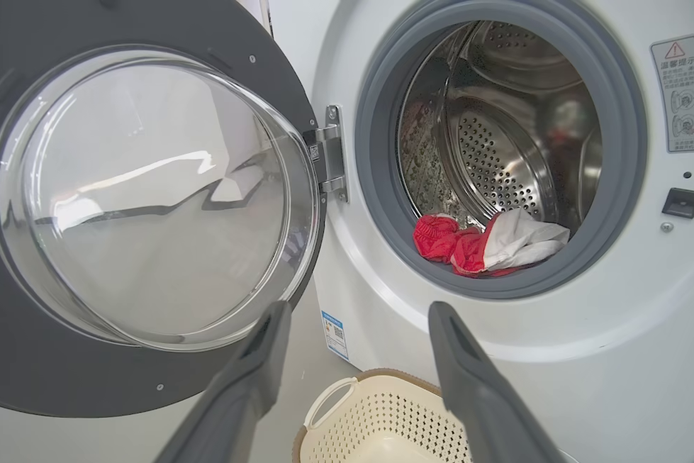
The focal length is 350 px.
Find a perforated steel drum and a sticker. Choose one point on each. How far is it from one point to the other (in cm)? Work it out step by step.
Perforated steel drum: pixel (497, 141), depth ≈ 69.7 cm
Sticker: pixel (680, 93), depth ≈ 23.8 cm
Gap in the image plane ≈ 12.8 cm
Depth gap = 69.7 − 23.8 = 45.9 cm
Distance = √(gap in the image plane² + depth gap²) = √(12.8² + 45.9²) = 47.7 cm
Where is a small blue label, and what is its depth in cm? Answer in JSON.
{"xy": [336, 334], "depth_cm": 72.7}
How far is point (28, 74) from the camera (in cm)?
25.3
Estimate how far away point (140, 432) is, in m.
0.635
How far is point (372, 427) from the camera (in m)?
0.583
